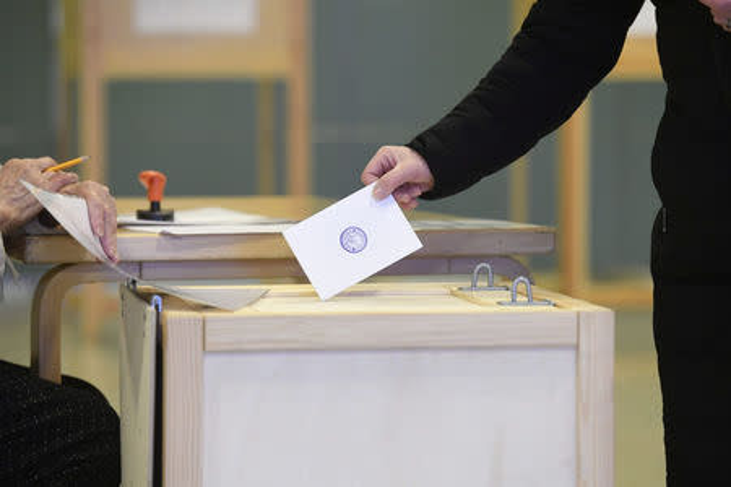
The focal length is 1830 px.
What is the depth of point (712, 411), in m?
2.561
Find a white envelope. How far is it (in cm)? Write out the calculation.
Location: (351, 241)
Edges: (298, 260), (406, 221)
Span in the image = √((406 − 298)² + (260 − 221)²) = 115 px
True span ≈ 15.5 cm
Depth = focal length × true span / span in the image = 1830 × 15.5 / 115 = 246.7 cm
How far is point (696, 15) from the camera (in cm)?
261.2
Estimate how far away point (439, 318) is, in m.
2.247
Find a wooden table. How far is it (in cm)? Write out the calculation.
Location: (247, 255)
Edges: (13, 255), (549, 231)
Span in the image = √((549 − 13)² + (255 − 231)²) = 537 px
True span ≈ 82.5 cm
Depth = focal length × true span / span in the image = 1830 × 82.5 / 537 = 281.1 cm
